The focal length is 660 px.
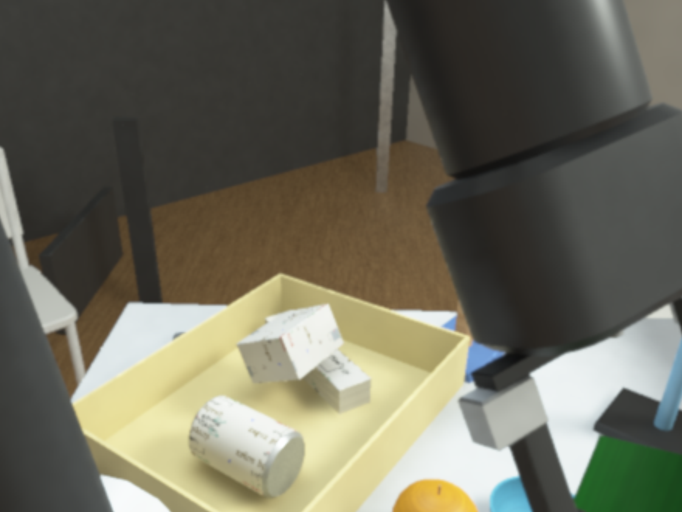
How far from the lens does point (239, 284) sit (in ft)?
9.626

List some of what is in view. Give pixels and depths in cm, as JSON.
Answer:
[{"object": "can", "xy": [247, 446], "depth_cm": 65.4}, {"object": "box", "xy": [290, 345], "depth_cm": 74.0}]

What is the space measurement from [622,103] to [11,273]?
0.847 ft

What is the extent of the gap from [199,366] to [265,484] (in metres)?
0.262

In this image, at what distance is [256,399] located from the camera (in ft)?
2.704

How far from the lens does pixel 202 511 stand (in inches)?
22.63

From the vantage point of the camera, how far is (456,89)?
0.211 metres

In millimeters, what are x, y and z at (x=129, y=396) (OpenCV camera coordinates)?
(-255, 169, 763)

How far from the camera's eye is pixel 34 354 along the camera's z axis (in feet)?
1.005

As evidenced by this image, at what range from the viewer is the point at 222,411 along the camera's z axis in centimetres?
68.8

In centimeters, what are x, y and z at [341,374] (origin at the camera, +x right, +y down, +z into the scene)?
(-0.1, 14.8, 81.3)

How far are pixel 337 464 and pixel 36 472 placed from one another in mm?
461

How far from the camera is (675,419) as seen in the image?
79.7 centimetres

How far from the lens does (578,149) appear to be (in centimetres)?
20.5
